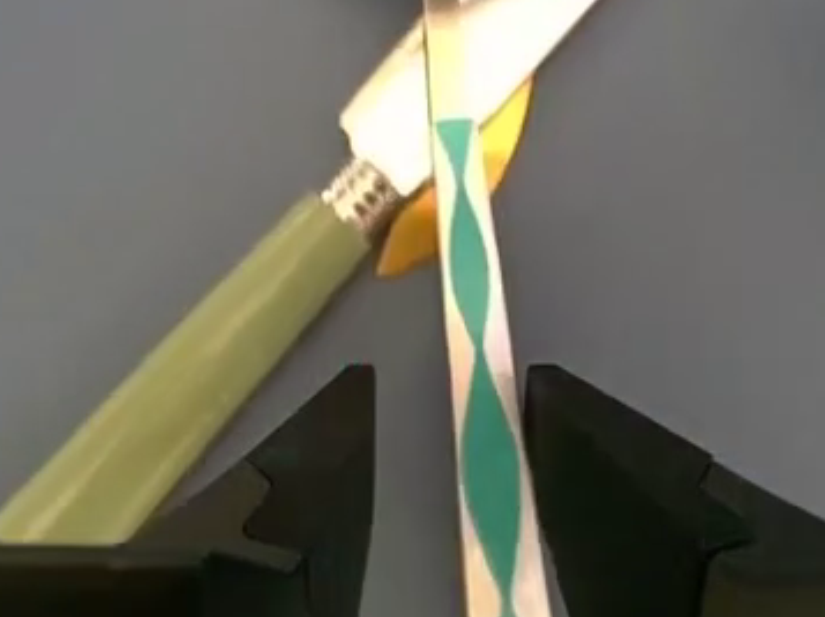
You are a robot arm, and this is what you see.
Q: How big is the gap between the gripper tips and the green-handled knife located at column 213, row 336?
a. 1.5 inches b. 11.6 inches c. 5.9 inches d. 3.0 inches
A: a
